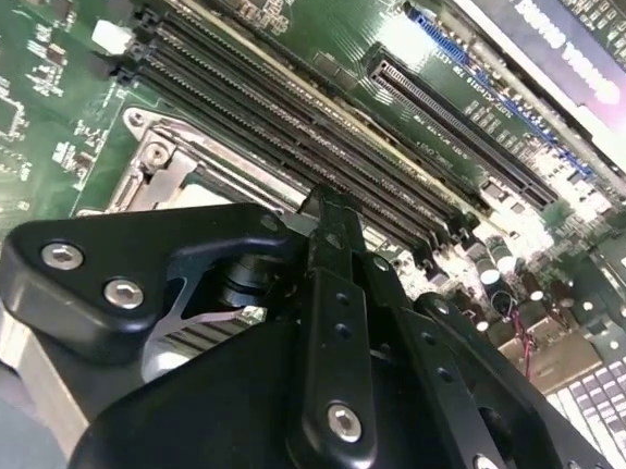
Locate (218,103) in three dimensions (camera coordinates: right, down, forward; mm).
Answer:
(-34, -47, 153)

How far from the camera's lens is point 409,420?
0.254 ft

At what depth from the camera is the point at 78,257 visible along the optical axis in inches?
2.80

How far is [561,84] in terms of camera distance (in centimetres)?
8.1

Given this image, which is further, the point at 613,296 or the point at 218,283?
the point at 613,296

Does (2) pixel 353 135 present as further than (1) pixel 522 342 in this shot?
No

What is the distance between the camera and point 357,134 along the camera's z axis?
160mm

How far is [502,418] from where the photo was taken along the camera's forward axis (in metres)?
0.094

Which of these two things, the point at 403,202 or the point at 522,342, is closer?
the point at 403,202

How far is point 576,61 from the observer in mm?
79

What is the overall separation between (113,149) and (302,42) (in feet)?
0.274

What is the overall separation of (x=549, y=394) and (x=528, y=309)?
0.127 feet

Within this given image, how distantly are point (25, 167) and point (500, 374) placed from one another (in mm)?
185

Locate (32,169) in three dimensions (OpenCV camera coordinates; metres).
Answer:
(-0.115, -0.027, 0.172)

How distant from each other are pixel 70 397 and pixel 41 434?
0.155 m

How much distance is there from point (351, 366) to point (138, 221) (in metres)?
0.050

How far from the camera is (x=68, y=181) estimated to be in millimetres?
175

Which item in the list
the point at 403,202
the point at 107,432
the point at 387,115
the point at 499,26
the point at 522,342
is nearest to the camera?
the point at 107,432

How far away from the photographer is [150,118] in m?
0.157

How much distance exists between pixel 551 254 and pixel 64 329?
0.196 meters

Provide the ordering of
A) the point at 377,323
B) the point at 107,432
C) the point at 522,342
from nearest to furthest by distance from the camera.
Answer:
the point at 107,432 → the point at 377,323 → the point at 522,342

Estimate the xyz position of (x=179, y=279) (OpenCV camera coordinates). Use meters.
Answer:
(-0.028, 0.009, 0.090)

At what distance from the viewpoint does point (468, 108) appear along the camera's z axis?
0.511 feet
